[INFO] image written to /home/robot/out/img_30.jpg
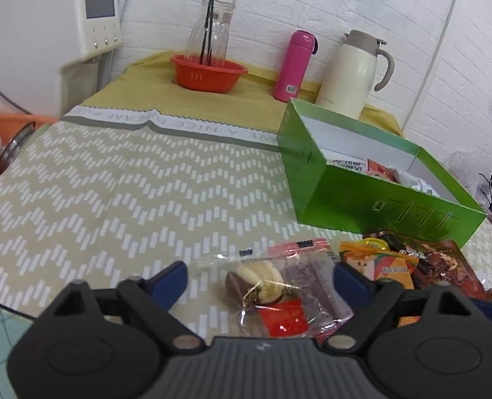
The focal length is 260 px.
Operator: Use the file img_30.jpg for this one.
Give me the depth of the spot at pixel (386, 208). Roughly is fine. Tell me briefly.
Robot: That's 24 cm.
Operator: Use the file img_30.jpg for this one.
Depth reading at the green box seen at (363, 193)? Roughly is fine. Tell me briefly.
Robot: 23 cm.
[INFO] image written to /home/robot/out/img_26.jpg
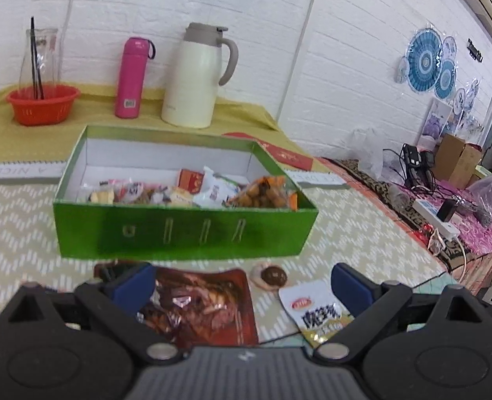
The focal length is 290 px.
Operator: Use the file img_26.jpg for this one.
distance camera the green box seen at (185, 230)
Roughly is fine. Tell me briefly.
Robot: Depth: 28 cm.
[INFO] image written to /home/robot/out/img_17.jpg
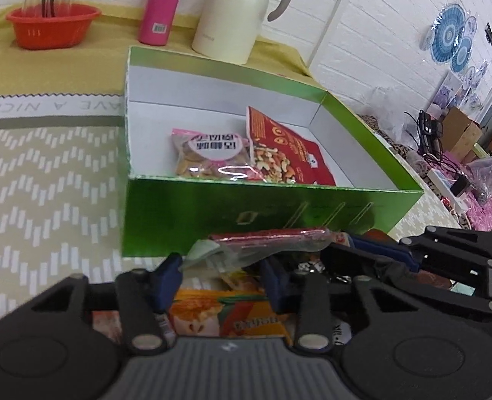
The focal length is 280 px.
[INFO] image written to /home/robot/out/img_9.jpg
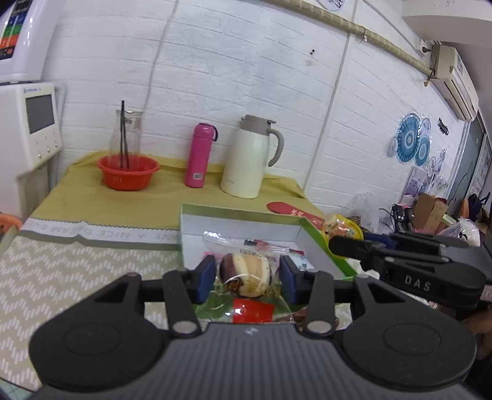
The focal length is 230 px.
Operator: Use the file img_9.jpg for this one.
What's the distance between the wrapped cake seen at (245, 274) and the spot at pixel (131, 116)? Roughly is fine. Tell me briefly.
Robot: About 53 cm.
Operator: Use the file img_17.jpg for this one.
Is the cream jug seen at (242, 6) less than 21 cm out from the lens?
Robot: no
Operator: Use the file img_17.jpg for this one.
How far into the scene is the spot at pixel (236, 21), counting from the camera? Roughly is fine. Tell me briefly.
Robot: I'd say 49 cm.
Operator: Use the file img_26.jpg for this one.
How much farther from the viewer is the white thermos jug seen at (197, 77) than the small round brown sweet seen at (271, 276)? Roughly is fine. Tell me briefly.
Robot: Roughly 34 cm.
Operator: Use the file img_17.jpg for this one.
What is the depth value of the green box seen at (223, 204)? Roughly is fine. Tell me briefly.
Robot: Estimated at 16 cm.
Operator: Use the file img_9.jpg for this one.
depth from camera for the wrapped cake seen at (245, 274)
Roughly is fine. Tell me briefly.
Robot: It's about 14 cm away.
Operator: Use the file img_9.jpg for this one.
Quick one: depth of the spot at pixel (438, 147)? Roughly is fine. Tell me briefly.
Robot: Around 131 cm.
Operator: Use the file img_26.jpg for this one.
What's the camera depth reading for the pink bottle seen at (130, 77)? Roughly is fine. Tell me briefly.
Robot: I'd estimate 61 cm.
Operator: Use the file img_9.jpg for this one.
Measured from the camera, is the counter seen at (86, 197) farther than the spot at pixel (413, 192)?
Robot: no
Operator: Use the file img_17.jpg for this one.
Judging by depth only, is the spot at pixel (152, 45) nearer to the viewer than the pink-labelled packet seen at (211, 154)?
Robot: no
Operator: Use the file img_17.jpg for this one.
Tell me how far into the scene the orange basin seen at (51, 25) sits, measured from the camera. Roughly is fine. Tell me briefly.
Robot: Approximately 30 cm.
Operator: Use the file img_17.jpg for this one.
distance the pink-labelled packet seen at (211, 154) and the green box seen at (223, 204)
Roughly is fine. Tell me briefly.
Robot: Close to 7 cm.
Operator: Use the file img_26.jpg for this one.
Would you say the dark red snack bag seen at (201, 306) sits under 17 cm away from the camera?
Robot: no
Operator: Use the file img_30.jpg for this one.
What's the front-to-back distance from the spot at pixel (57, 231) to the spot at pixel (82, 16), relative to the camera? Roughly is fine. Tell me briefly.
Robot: 18 cm, approximately.
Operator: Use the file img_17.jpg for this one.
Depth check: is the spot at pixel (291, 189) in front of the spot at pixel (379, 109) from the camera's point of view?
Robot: yes
